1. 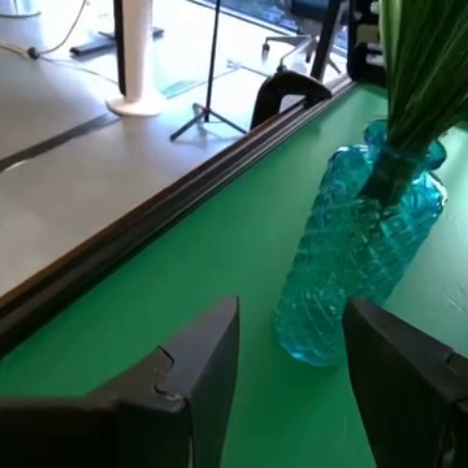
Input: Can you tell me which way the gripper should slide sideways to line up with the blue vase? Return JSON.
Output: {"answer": "right"}
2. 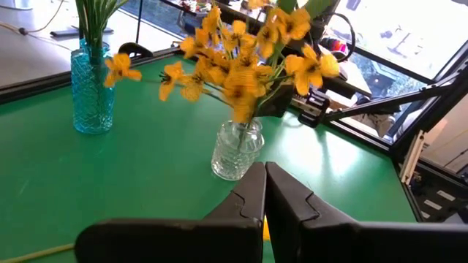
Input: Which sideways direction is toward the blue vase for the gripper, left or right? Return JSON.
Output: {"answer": "left"}
